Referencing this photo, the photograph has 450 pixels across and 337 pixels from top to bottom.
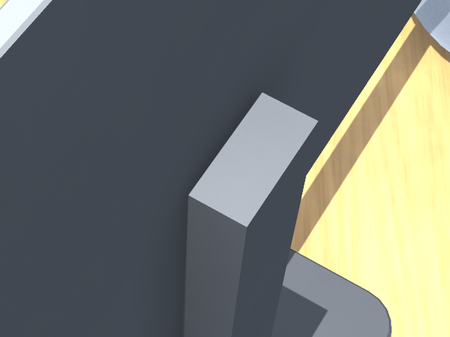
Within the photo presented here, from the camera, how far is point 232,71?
39.7cm

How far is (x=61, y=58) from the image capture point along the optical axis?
26.2cm

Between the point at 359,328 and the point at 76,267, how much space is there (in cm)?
37.0

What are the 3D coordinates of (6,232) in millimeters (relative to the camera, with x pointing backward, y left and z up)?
(-283, 54, -16)

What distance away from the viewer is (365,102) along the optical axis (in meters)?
0.786

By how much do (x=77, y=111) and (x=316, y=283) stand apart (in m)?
0.433

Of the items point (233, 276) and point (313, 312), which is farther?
point (313, 312)

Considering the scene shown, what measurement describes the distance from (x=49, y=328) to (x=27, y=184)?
8.5cm

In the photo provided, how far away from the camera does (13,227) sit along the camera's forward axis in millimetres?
285

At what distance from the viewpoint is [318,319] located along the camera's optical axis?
2.260 feet

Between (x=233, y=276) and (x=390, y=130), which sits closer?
(x=233, y=276)

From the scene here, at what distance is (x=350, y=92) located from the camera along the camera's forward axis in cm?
63.4

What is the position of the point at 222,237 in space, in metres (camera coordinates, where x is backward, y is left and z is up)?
(-0.430, 0.001, -0.026)

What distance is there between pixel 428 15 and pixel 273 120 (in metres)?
0.398

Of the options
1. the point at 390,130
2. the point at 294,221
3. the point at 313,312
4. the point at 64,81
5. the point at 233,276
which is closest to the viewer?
the point at 64,81

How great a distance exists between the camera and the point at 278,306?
2.270 feet

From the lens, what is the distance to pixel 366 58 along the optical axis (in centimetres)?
62.9

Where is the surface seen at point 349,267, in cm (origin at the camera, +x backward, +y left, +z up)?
(-71.9, -7.9, -6.3)

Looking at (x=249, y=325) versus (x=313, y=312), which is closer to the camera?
(x=249, y=325)

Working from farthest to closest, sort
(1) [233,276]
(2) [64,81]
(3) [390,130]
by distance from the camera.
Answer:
(3) [390,130], (1) [233,276], (2) [64,81]

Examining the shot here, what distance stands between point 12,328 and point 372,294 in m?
0.410

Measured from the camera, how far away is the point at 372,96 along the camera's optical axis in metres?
0.789

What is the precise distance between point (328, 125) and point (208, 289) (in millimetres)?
176
